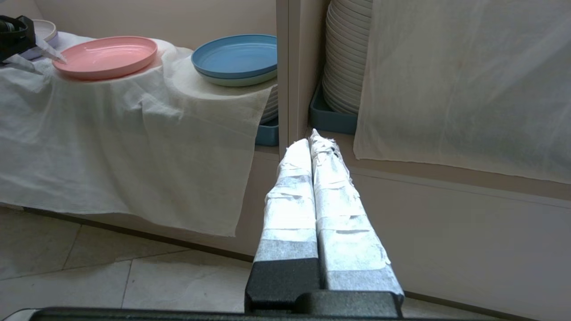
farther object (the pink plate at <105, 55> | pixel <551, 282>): the pink plate at <105, 55>
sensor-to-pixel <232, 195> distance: 55 cm
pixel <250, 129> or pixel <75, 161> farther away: pixel <75, 161>
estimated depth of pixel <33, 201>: 56 cm
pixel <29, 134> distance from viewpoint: 55 cm
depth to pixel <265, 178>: 53 cm
